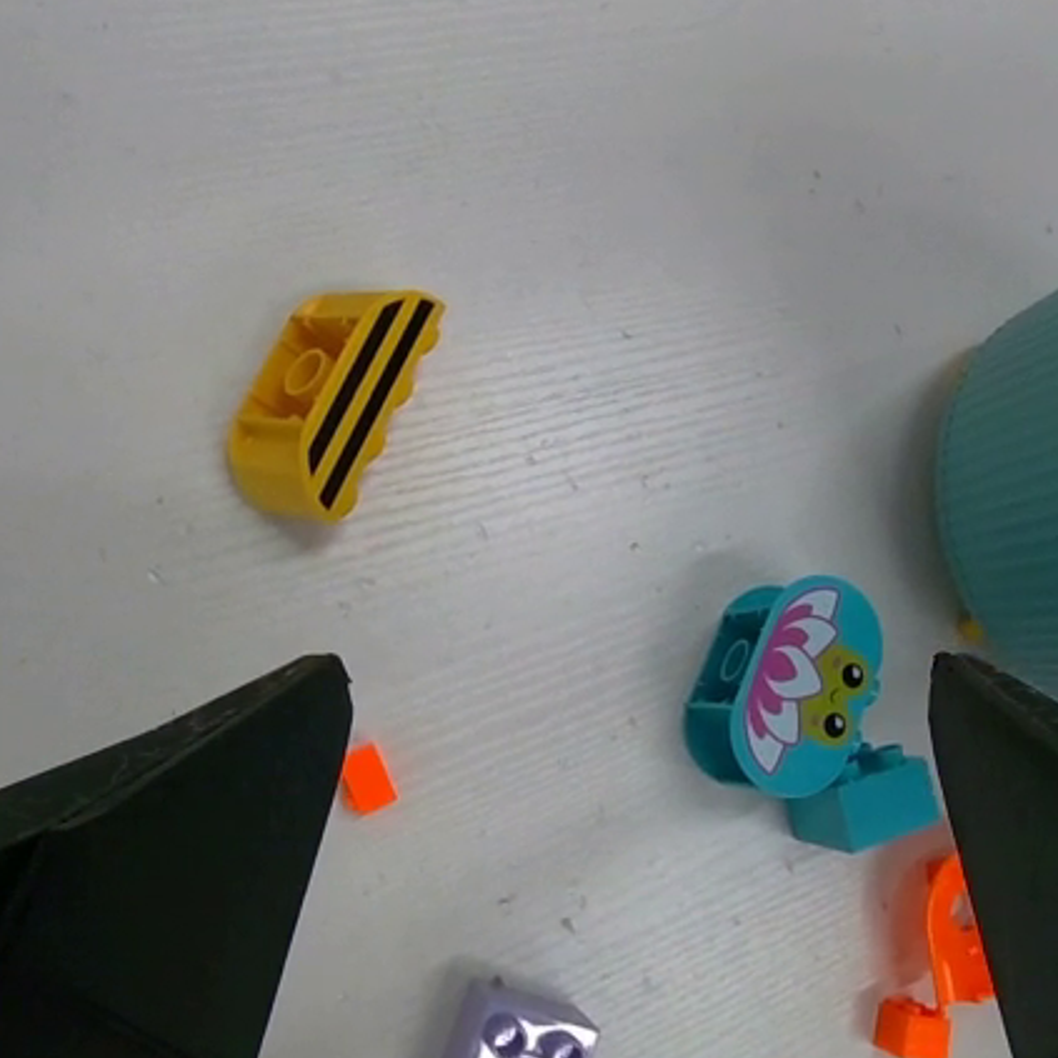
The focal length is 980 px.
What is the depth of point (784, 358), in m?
0.32
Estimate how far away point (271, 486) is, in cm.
23.5
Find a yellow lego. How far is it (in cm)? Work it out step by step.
Pixel: (331, 381)
Endpoints: (270, 510), (378, 293)
Apparent size = sqrt((378 - 270)^2 + (510 - 293)^2) = 242 px
True size ≈ 5.9 cm
Depth = focal length * true size / apparent size = 980 * 5.9 / 242 = 23.9 cm
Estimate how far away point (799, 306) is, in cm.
32.1
